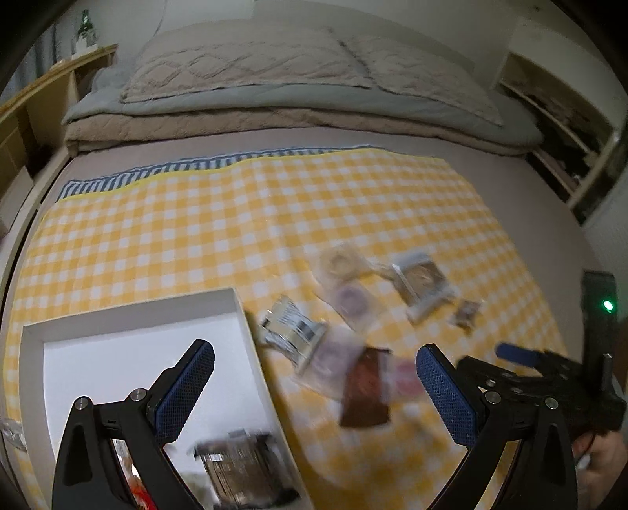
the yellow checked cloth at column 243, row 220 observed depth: 0.32 m
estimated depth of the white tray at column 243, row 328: 0.24 m
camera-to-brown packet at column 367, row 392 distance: 0.23 m
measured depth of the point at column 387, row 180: 0.41 m
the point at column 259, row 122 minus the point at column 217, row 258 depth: 0.22 m
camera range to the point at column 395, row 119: 0.58 m
